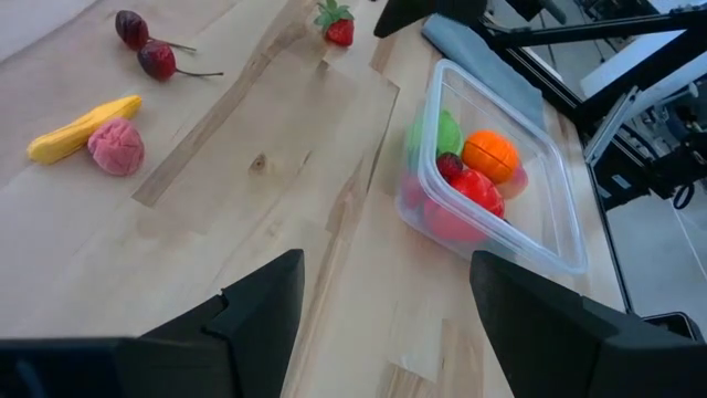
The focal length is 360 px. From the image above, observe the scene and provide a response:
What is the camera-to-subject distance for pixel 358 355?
0.720ft

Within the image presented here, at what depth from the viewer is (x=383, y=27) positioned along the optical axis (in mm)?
327

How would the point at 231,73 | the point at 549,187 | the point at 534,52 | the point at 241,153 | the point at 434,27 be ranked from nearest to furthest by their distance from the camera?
the point at 241,153, the point at 231,73, the point at 549,187, the point at 434,27, the point at 534,52

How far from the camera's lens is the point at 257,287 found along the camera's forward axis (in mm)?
77

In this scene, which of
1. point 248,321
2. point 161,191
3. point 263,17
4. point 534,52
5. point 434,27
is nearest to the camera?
point 248,321

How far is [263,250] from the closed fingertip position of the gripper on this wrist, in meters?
0.130

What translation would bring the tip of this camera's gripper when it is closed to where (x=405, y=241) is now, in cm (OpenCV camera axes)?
(3.0, 1.2, 17.9)

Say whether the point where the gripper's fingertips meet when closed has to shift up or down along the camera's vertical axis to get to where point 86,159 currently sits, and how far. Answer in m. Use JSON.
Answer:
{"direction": "up", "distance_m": 0.042}

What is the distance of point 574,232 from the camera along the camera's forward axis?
0.993 feet

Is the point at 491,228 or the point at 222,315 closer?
the point at 222,315

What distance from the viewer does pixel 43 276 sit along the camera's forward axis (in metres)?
0.159

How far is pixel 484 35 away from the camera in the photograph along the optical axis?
1.958 ft

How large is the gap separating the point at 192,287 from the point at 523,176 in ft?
0.993

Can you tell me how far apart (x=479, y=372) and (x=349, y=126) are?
8.82 inches

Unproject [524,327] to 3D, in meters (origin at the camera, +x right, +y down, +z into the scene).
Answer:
(0.037, 0.028, 0.079)

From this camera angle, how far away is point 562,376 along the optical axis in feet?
0.218

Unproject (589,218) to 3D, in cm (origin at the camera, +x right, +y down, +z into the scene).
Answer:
(32.8, 2.2, 49.9)

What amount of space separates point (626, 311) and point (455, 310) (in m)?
0.288

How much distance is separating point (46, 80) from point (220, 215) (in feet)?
0.399

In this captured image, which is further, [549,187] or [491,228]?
[549,187]

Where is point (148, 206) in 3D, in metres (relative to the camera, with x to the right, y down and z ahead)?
(-0.115, 0.002, 0.197)

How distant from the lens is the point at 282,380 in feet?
0.285

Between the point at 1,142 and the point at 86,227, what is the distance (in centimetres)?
5.9

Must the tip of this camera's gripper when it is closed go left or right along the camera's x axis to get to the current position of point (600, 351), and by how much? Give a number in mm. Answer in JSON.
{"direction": "right", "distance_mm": 29}

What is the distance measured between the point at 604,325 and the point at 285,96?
277 mm

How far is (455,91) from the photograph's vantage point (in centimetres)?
34.5

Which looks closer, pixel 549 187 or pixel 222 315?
pixel 222 315
